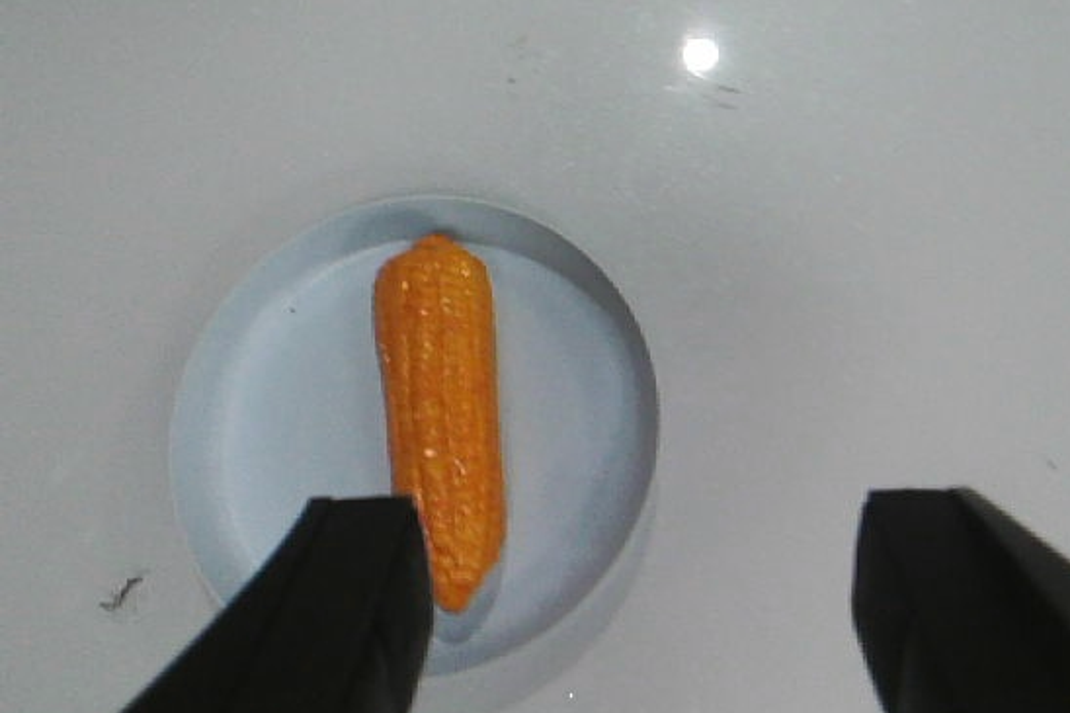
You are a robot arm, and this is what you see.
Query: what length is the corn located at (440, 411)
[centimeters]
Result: Around 13.9cm, longest side.
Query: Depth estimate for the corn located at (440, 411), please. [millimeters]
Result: It's roughly 340mm from the lens.
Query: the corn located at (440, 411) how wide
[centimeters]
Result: Roughly 3.9cm.
